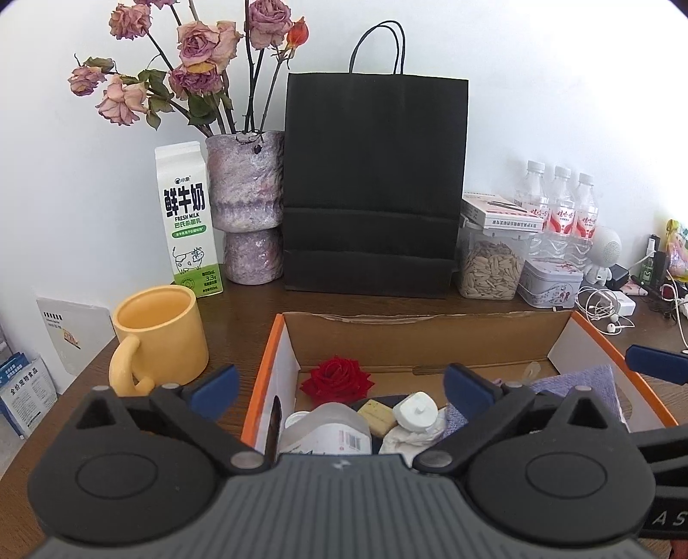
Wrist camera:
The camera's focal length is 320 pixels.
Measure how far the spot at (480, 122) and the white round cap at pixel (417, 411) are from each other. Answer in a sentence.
distance from the spot at (480, 122) to the white round cap at pixel (417, 411) is roughly 0.488m
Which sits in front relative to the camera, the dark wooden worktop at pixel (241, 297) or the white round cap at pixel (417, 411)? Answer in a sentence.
The dark wooden worktop at pixel (241, 297) and the white round cap at pixel (417, 411) differ in depth, and the closer of them is the white round cap.
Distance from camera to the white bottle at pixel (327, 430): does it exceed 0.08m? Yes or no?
Yes.
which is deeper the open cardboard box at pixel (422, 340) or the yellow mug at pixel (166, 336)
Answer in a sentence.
Of the two, the open cardboard box at pixel (422, 340) and the yellow mug at pixel (166, 336), the farther is the open cardboard box.
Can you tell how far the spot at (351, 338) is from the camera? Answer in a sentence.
In this image, the depth of the spot at (351, 338) is roughly 0.305m.
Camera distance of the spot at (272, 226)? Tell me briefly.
The camera is separated from the spot at (272, 226) by 0.464m.
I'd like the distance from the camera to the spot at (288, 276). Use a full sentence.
The distance from the camera to the spot at (288, 276) comes out to 0.488m.
